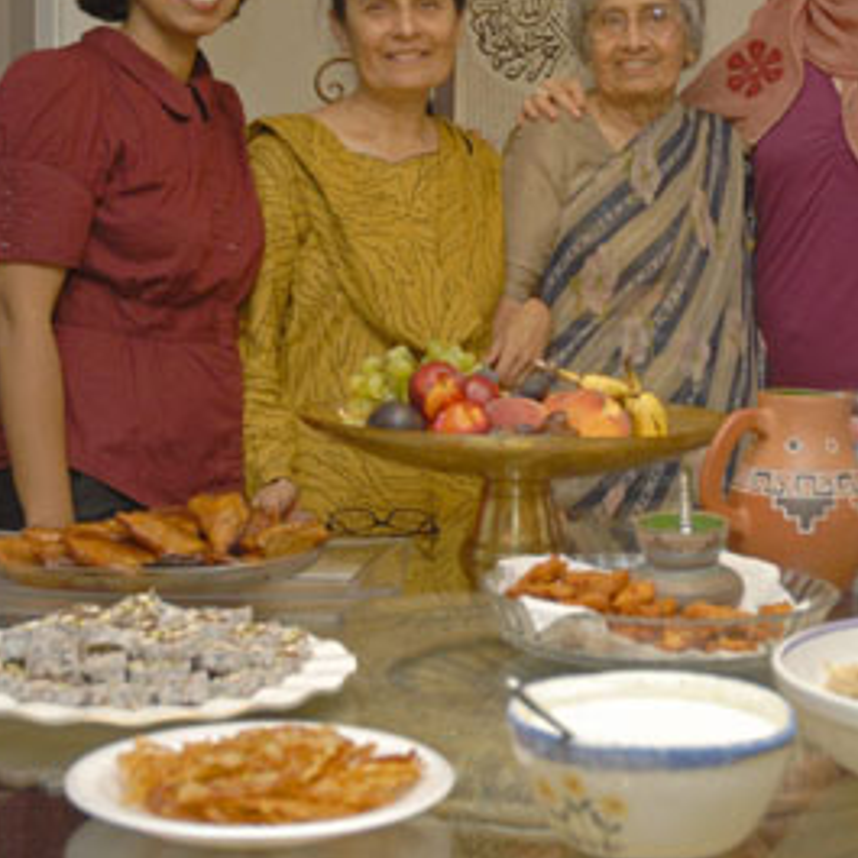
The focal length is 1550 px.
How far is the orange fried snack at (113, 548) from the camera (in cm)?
131.6
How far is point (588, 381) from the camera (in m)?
1.54
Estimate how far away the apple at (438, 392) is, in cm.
150.4
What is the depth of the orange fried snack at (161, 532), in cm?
134.5
